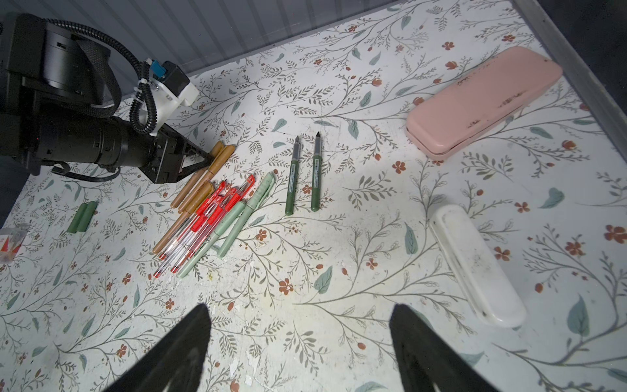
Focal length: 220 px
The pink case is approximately 7.2 centimetres in width.
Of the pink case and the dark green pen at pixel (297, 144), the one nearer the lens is the pink case.
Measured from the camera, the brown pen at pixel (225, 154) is 38.4 centimetres away.
